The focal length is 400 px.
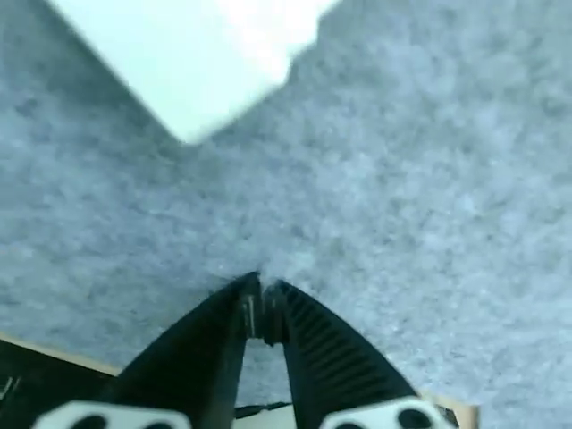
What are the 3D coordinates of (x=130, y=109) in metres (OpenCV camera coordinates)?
(-0.034, -0.022, 0.084)

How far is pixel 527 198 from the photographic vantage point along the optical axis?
0.334 ft

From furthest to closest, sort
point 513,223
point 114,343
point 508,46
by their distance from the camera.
point 114,343 → point 513,223 → point 508,46

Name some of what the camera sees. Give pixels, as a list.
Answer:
- blurred white block (197, 63)

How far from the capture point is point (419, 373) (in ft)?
0.472

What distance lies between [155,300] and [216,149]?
53 mm

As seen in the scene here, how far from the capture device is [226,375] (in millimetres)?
90

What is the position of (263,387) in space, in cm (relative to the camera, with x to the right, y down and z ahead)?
(-1.2, 6.2, 14.5)

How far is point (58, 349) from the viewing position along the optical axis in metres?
0.129

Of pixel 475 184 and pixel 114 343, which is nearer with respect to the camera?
pixel 475 184

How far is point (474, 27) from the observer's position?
7.6 cm

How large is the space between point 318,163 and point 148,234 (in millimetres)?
47

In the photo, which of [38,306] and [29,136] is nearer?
[29,136]

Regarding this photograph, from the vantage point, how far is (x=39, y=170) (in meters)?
0.091

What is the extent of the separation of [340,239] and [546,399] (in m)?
0.121

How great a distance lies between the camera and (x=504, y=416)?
0.542 ft

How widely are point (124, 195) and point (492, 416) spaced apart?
16.4cm

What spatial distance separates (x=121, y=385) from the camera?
0.080 metres
